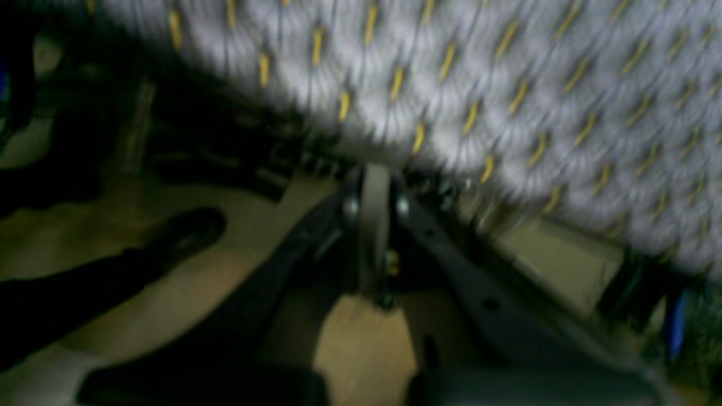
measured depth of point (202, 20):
12.9cm.
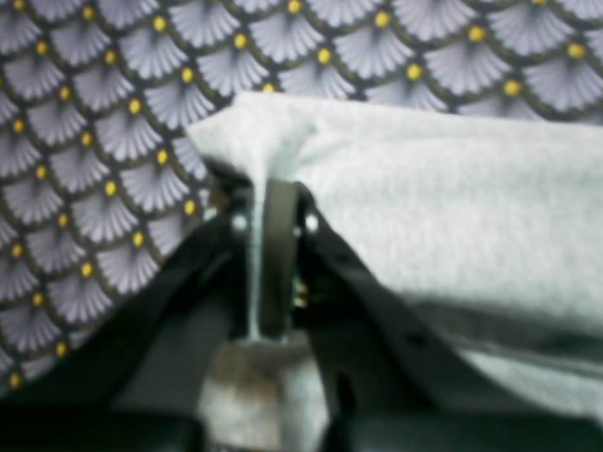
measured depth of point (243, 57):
15.6cm.
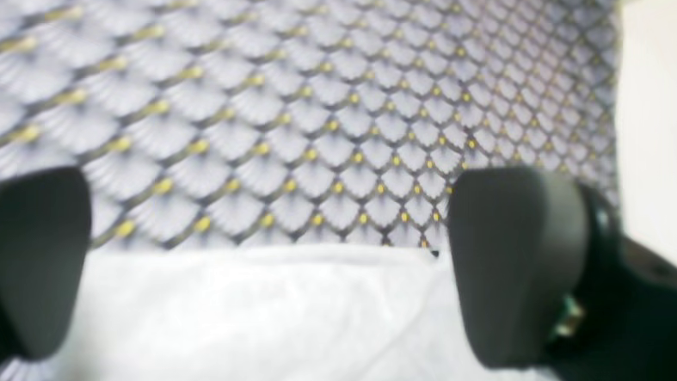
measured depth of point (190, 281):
17.7cm.
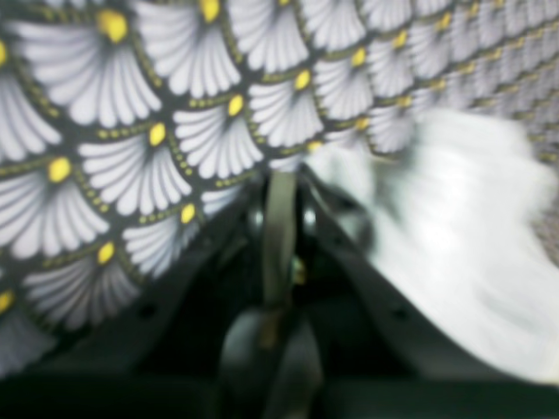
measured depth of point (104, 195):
9.4cm.
